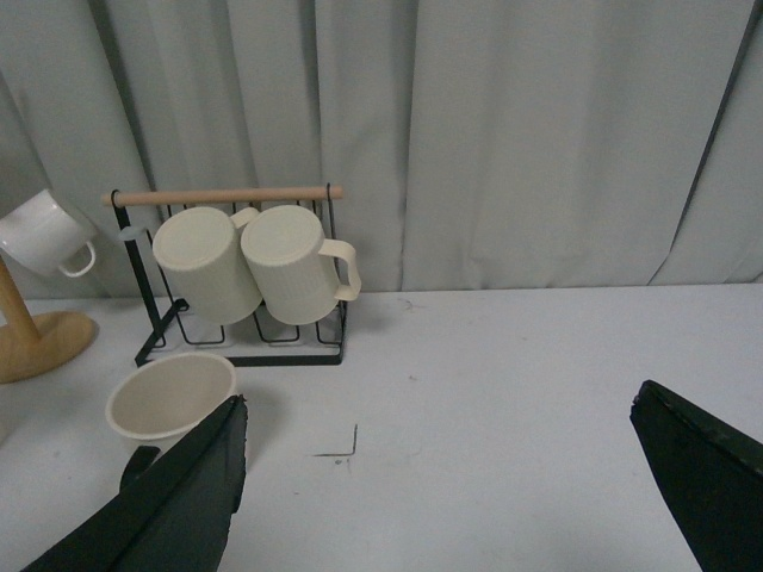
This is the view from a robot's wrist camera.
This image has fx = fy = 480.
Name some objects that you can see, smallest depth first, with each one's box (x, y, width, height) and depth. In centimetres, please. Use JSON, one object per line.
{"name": "white mug", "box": [105, 352, 131, 101], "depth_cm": 39.9}
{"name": "white mug", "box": [241, 205, 120, 120], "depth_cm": 41.7}
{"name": "white mug", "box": [153, 206, 109, 119], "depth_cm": 41.9}
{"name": "white mug", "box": [0, 189, 97, 89], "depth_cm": 47.9}
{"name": "wooden mug stand", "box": [0, 257, 95, 127], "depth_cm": 53.8}
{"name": "black wire dish rack", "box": [104, 184, 243, 183], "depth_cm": 53.9}

